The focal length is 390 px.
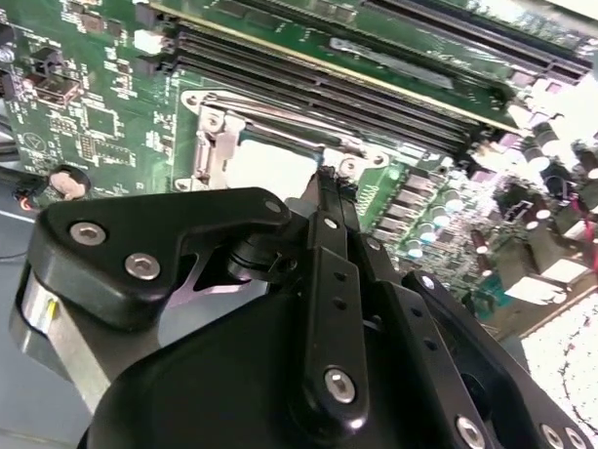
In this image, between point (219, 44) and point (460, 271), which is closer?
point (219, 44)

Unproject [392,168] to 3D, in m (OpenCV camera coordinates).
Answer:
(0.047, -0.028, 0.195)

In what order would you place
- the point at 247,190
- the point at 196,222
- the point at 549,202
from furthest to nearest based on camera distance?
1. the point at 549,202
2. the point at 247,190
3. the point at 196,222

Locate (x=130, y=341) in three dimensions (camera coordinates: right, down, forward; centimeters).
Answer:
(-3.1, 2.1, 7.0)

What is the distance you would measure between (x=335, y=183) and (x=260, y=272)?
0.060 m

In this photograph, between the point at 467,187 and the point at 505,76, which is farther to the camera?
the point at 467,187

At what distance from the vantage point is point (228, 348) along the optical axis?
0.224 feet

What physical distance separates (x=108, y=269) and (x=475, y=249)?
7.76 inches

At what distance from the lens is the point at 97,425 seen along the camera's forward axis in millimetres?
52

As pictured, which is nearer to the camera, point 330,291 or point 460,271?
point 330,291

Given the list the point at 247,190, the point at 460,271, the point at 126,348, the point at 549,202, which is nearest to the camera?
the point at 126,348

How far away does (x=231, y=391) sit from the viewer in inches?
2.42

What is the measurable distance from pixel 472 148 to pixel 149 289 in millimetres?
147

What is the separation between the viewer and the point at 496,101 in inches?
5.87

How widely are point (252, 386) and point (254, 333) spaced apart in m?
0.012

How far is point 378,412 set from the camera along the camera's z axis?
0.070 m

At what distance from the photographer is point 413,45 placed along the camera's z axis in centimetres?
15.2

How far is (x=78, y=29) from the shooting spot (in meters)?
0.164

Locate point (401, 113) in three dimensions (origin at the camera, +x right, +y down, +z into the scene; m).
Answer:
(0.045, -0.049, 0.170)

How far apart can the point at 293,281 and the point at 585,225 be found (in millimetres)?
147

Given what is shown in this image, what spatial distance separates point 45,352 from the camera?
7.9cm

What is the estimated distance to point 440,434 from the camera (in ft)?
0.207

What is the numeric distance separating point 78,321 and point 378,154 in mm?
153
